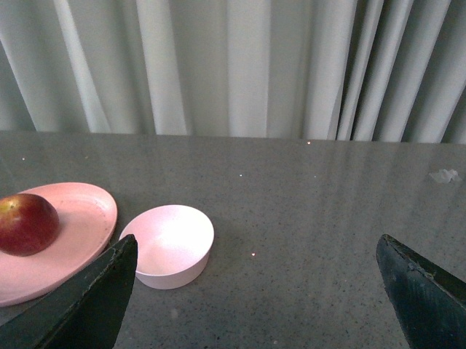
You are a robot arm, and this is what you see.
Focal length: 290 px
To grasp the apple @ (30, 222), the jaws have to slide left.
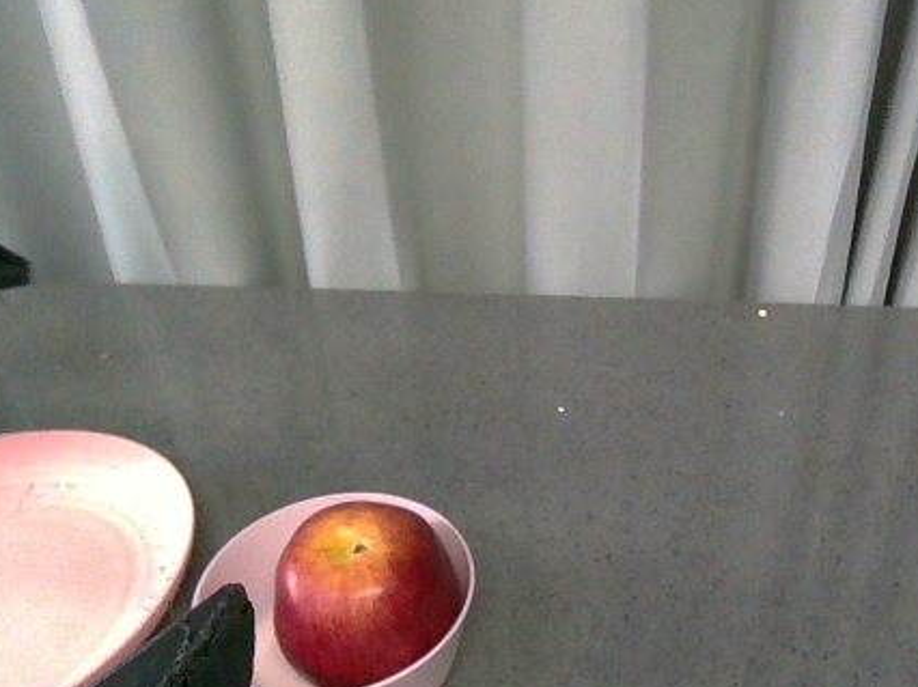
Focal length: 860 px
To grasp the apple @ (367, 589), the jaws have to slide left.
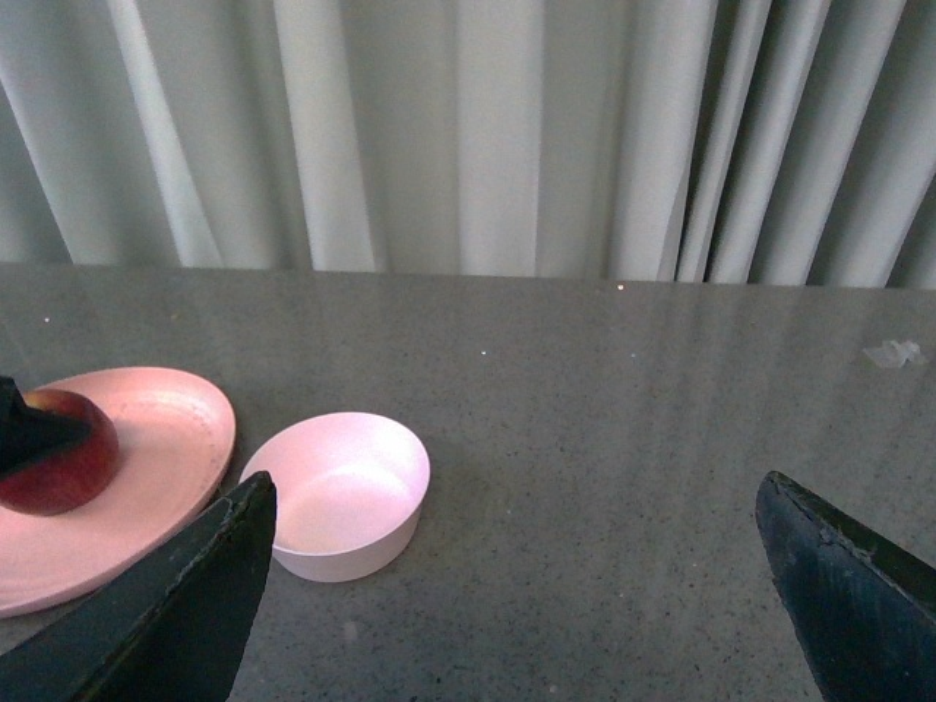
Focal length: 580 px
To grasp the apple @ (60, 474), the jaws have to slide left.
